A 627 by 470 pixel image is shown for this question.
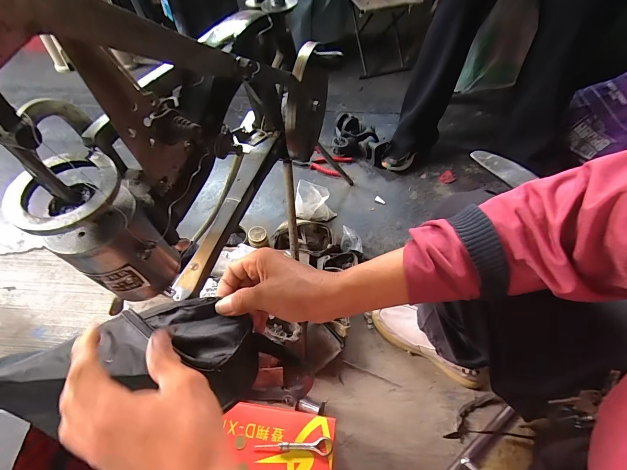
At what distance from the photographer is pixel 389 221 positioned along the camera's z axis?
91.8 centimetres

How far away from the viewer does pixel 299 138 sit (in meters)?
0.487

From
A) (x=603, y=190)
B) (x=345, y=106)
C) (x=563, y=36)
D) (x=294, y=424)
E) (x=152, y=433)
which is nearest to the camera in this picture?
(x=152, y=433)

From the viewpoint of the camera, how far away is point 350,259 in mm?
800

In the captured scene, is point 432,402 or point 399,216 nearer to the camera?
point 432,402

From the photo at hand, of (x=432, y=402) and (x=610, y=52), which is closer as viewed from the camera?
(x=432, y=402)

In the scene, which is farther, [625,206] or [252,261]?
[252,261]

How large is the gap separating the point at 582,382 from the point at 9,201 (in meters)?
0.522

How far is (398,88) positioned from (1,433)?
1335mm

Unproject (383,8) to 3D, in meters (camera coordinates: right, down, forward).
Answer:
(0.209, -0.673, 0.929)

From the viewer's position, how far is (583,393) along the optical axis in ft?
1.117

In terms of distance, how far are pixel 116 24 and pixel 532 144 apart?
106.3 centimetres

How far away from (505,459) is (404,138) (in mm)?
854

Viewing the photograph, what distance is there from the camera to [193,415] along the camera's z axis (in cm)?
22.4

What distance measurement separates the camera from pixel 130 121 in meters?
0.202

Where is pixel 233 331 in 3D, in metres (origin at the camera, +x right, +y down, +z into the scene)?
(-0.081, 0.097, 0.315)

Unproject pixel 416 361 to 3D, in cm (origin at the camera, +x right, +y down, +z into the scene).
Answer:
(23.6, 28.8, 71.3)

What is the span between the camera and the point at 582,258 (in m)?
0.260

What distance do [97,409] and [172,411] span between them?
0.050 meters

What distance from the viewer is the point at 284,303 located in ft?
0.951

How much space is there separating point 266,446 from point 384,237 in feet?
1.890

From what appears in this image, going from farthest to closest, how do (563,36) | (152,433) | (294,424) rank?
(563,36)
(294,424)
(152,433)

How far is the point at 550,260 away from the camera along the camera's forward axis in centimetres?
26.7
